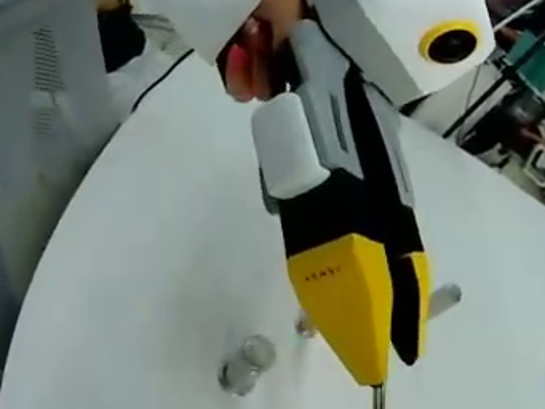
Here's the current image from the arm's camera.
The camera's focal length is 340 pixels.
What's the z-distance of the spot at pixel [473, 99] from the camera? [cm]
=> The depth is 179.2 cm.
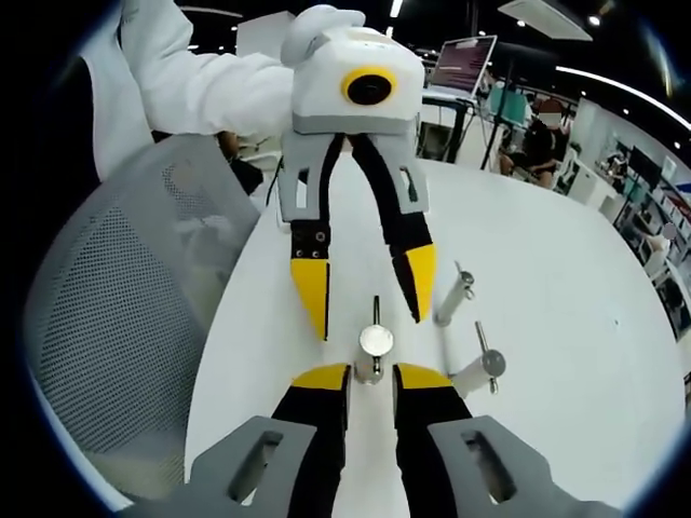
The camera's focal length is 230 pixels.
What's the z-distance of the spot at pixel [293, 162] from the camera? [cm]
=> The depth is 12.3 cm.
